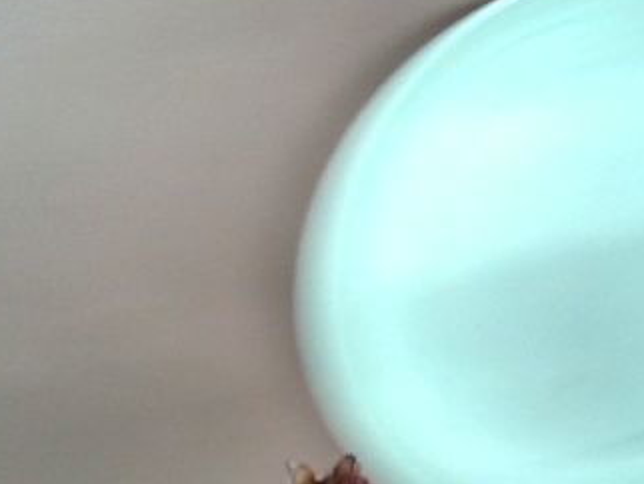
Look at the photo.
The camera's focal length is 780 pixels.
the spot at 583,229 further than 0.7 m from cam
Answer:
No
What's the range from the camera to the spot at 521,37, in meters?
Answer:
0.251 m
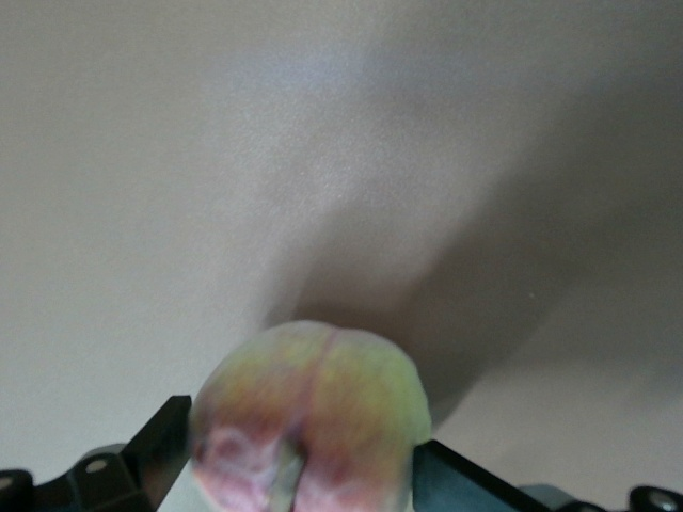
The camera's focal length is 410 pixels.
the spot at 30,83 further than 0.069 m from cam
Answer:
Yes
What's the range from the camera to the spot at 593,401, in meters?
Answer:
0.149 m
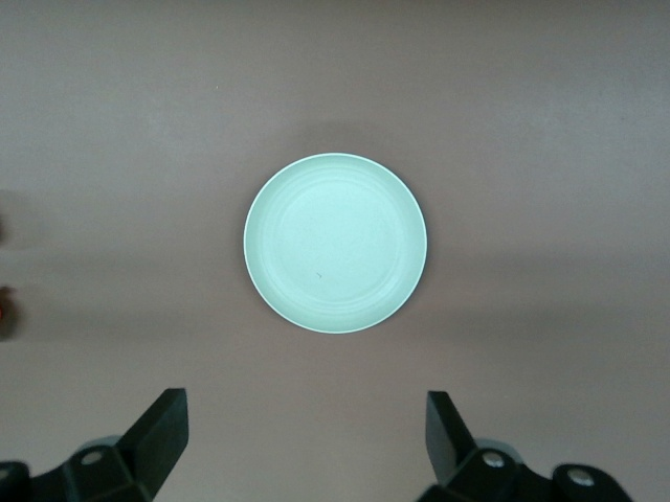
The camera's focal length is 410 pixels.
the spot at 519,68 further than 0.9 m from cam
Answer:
No
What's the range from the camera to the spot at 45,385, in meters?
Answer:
0.575 m
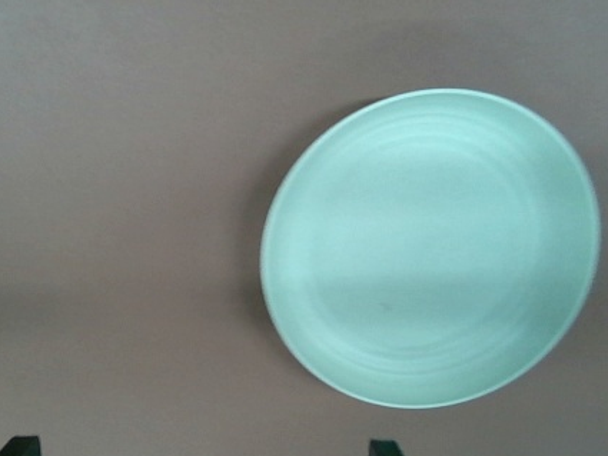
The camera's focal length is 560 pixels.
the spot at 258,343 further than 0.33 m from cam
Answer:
Yes
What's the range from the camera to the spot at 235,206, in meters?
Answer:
0.385 m
